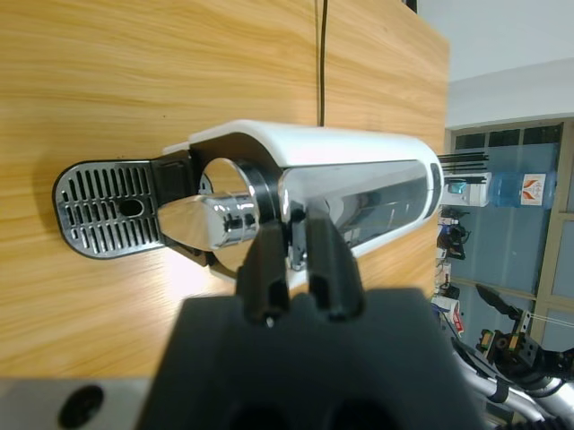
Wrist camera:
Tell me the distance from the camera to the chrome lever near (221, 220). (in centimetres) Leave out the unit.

13.1

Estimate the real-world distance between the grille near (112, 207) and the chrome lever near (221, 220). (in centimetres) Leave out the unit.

16.1

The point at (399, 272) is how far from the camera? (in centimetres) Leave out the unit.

76.5

